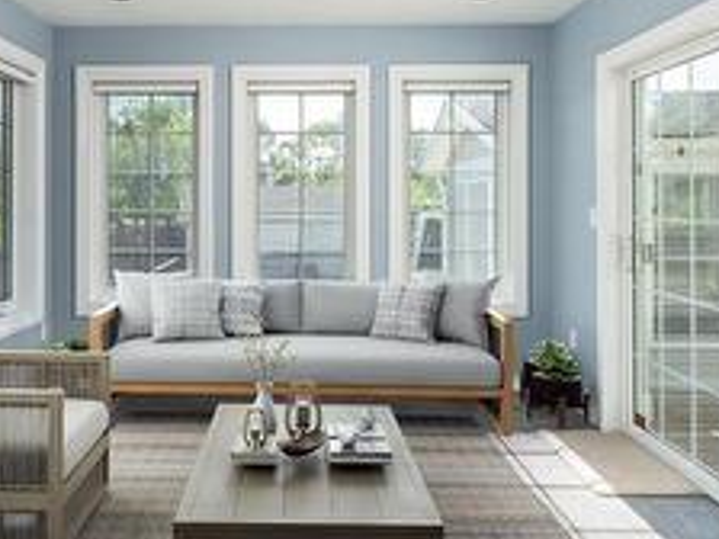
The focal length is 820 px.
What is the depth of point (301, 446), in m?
2.895
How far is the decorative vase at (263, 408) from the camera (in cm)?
306.1
